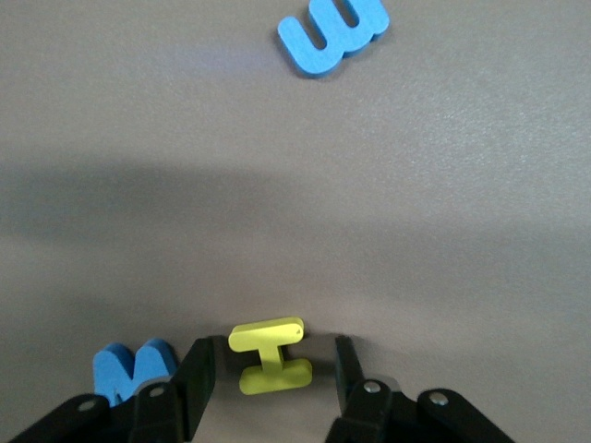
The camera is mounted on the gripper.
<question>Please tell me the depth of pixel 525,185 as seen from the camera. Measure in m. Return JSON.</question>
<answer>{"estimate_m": 0.143}</answer>
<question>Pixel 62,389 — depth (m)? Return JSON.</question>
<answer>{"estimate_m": 0.164}</answer>
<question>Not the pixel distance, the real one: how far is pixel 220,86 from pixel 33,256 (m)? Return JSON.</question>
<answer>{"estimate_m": 0.110}</answer>
